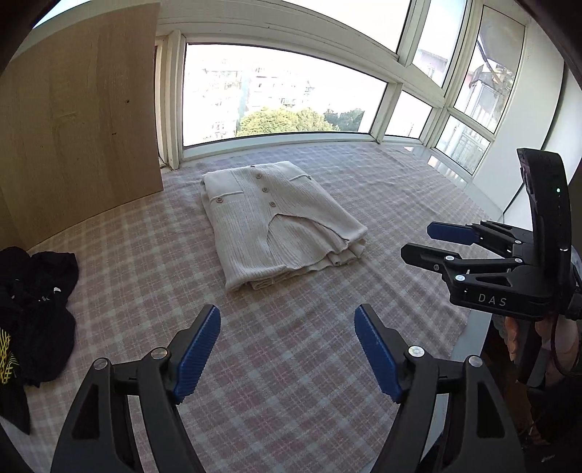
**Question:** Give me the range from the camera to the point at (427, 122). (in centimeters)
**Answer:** 115.8 cm.

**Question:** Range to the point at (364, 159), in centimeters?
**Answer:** 73.9 cm.

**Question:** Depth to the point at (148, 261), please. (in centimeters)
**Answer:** 31.1 cm.

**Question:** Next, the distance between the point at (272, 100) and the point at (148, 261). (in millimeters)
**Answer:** 576 mm.

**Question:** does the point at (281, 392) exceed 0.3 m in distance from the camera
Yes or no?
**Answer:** No.

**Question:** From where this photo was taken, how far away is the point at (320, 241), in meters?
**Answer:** 0.379 m.

